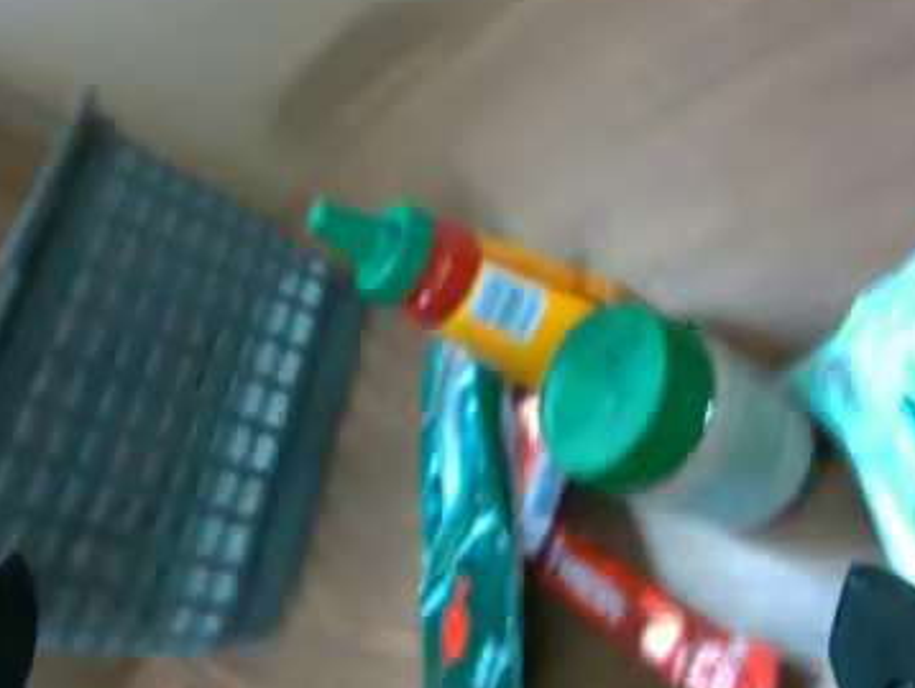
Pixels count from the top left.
Operator: Please estimate how far the green packet at (469, 512) lies ahead of the gripper tips along its pointing axis. Give it in centimeters.
Robot: Approx. 24.6 centimetres.
Operator: How far do I shift left or right to line up with the green packet at (469, 512)? Give it in centimeters.
Robot: Right by 1.5 centimetres.
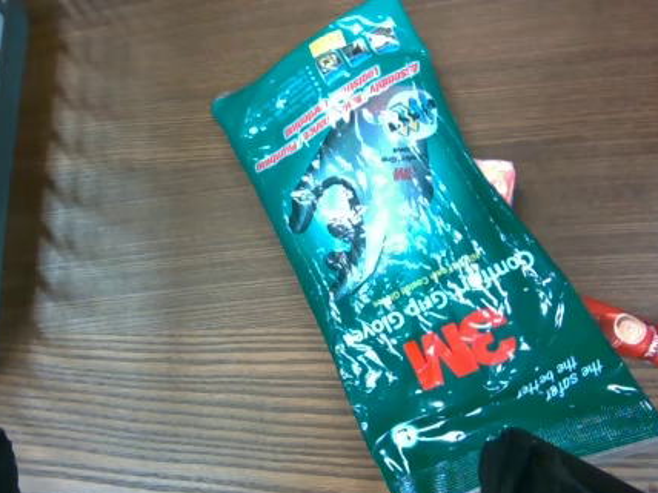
Operator: Please estimate how far the green packet at (472, 352) lies ahead of the gripper tips along its pointing axis. Give it in centimeters.
Robot: Approx. 15.6 centimetres.
Operator: How far do I shift left or right to line up with the green packet at (472, 352)? Give it in centimeters.
Robot: Right by 11.9 centimetres.
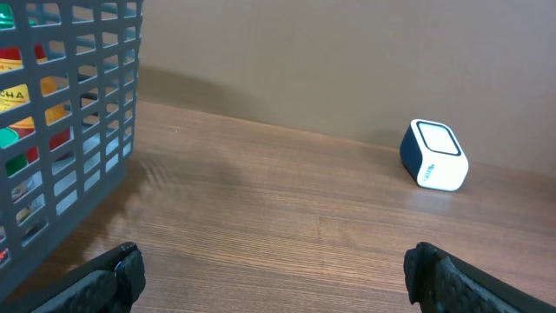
Operator: Please estimate how far the basket at (85, 31) lies ahead of the gripper tips along its pointing axis. Give it in centimeters.
Robot: Approx. 16.5 centimetres.
Operator: How far do I shift left or right to line up with the basket at (85, 31)? Give it in centimeters.
Robot: Left by 14.9 centimetres.
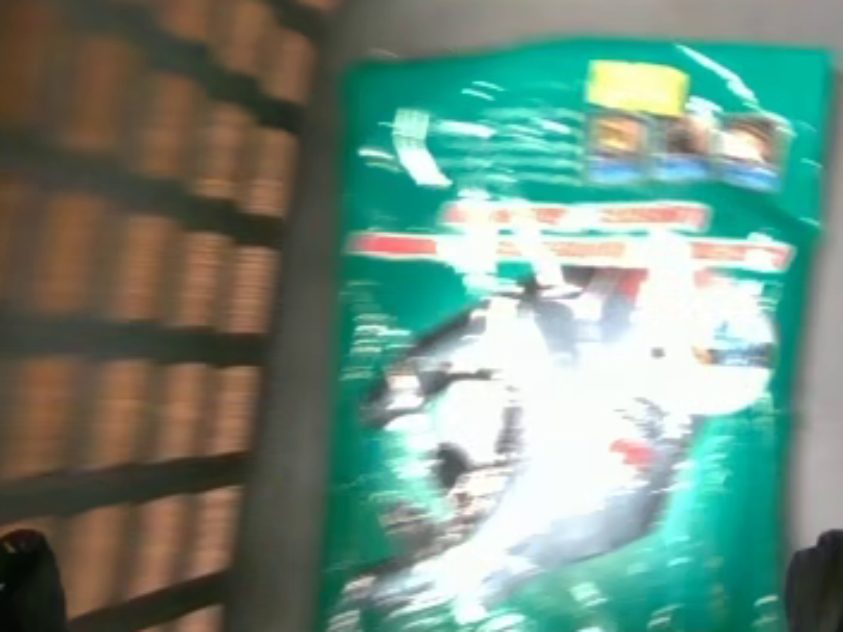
Operator: Please estimate how far the green packet at (583, 214) lies ahead of the gripper tips along its pointing axis. Give it in centimeters.
Robot: Approx. 14.4 centimetres.
Operator: How far do I shift left or right to line up with the green packet at (583, 214)? Give it in centimeters.
Robot: Right by 4.3 centimetres.
